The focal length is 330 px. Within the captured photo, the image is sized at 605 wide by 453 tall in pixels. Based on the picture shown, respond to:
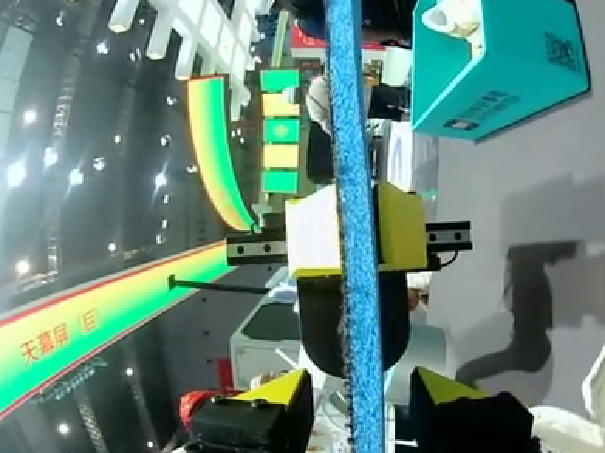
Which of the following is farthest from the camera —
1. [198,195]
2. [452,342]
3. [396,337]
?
[198,195]

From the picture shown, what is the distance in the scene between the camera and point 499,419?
0.062m

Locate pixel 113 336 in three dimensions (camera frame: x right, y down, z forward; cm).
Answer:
(-383.7, 202.2, 546.5)

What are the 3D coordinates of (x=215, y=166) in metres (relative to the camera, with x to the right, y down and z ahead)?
(-1.953, -1.346, 7.075)

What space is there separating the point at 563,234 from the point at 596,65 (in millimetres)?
209

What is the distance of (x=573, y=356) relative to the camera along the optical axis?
246mm

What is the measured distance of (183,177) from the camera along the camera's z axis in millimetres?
7166

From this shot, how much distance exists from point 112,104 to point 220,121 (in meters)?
2.415

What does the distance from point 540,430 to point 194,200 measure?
7.939 metres

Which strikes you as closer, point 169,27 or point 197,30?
point 169,27

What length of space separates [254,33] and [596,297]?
850.9 cm

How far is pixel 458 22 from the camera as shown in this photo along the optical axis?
44.8 centimetres

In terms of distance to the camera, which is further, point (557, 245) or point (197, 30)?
point (197, 30)

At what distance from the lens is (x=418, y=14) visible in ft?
1.884

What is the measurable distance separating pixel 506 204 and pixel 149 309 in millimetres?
7149

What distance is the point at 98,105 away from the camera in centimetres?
480.4

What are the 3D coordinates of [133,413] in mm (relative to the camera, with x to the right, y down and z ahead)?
(-3860, 3837, 5571)

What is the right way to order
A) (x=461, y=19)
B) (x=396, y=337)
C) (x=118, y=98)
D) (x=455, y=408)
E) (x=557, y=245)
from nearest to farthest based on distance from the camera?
(x=455, y=408)
(x=396, y=337)
(x=557, y=245)
(x=461, y=19)
(x=118, y=98)

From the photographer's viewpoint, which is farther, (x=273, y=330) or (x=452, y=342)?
(x=273, y=330)

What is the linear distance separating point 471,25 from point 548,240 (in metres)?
0.394

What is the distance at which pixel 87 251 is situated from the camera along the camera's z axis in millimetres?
5105

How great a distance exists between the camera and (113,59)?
4755 millimetres

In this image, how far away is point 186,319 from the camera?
7.301 m
